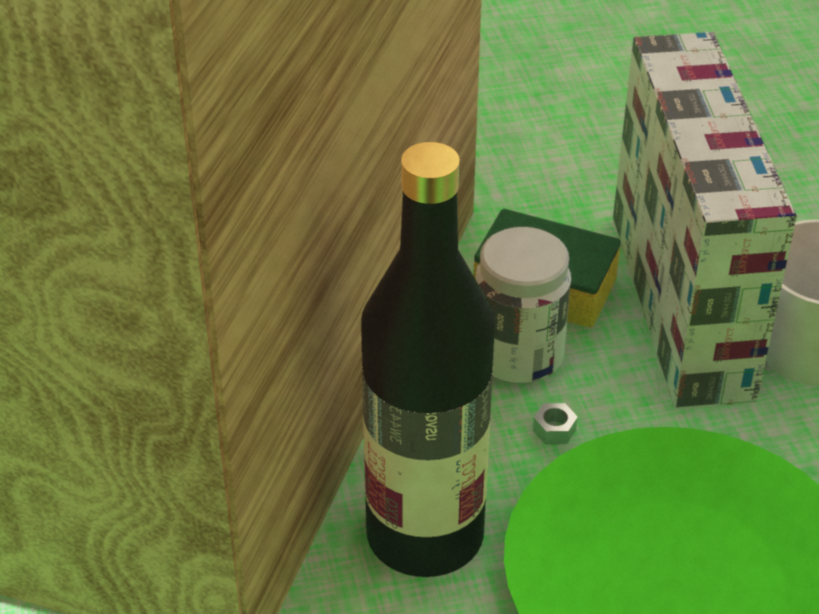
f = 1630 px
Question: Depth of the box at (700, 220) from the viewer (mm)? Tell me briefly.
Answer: Its depth is about 1020 mm.

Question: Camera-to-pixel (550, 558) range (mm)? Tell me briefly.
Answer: Estimated at 1019 mm.

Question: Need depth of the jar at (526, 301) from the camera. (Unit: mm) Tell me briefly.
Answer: Its depth is about 1088 mm.

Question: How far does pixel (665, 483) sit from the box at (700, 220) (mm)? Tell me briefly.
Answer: Close to 177 mm.

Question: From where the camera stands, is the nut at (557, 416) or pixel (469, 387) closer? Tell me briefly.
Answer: The nearer one is pixel (469, 387).

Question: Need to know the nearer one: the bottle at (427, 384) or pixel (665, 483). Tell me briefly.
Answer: I'd say the bottle at (427, 384).

